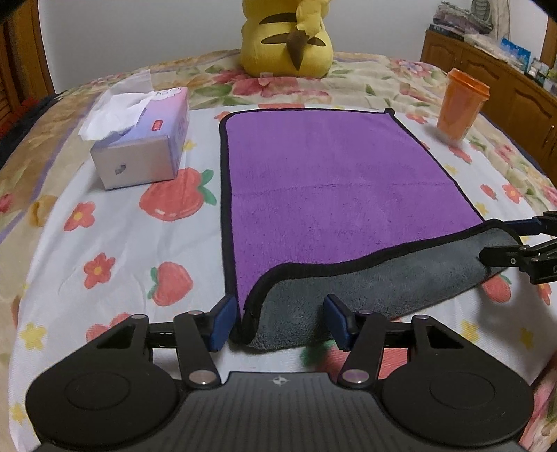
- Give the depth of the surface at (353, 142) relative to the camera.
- About 0.313 m
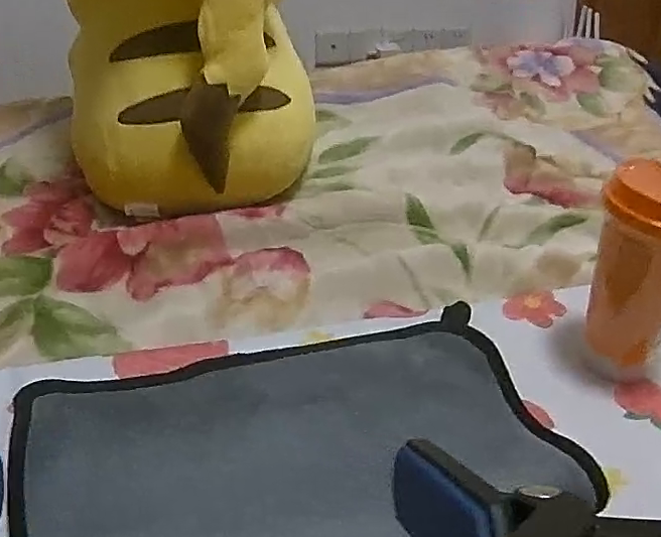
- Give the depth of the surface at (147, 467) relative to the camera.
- About 0.376 m
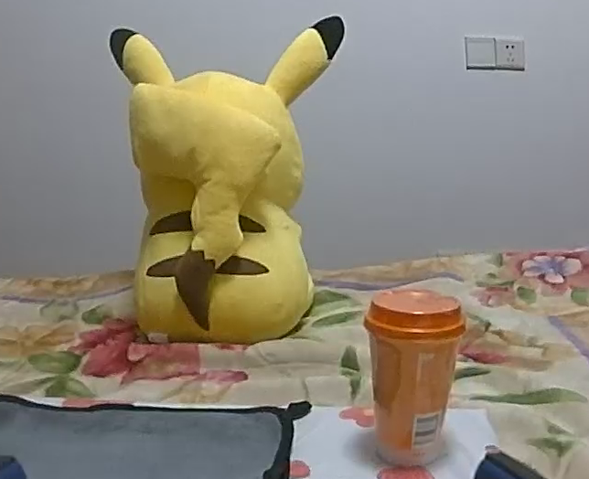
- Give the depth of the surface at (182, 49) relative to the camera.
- About 1.795 m
